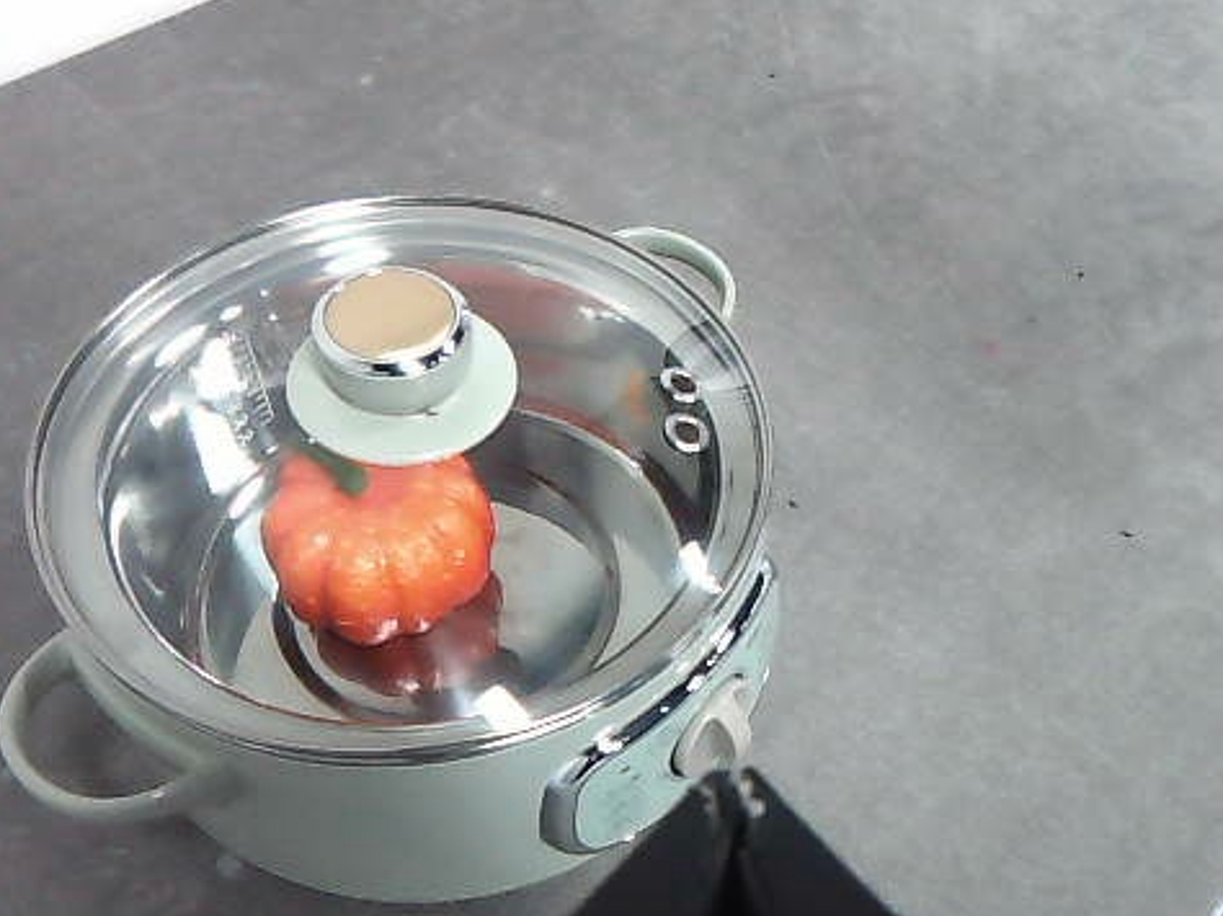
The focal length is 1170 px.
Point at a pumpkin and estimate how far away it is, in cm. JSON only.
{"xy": [377, 550], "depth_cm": 39.1}
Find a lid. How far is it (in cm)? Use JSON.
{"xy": [398, 481], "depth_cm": 38.9}
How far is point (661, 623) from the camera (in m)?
0.374
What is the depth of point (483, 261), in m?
0.465
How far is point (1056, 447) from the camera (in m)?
0.596
